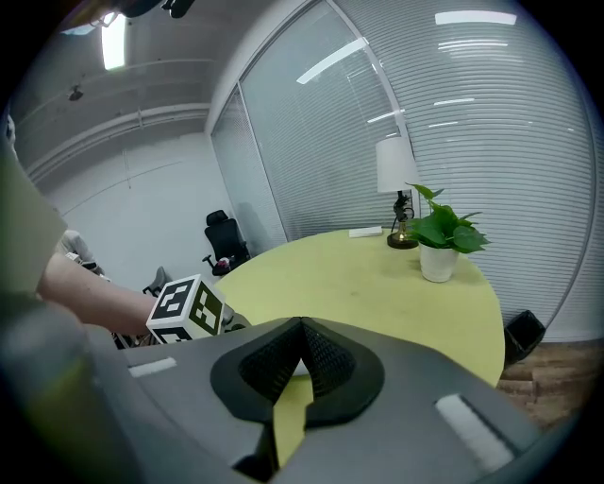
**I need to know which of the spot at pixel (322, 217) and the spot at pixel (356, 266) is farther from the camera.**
spot at pixel (322, 217)

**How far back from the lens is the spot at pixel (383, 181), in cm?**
42.4

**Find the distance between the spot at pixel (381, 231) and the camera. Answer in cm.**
62.3

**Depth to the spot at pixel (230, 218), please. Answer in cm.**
205.9

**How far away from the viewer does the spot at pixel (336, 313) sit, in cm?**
29.5

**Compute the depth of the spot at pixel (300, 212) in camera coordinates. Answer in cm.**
113.3

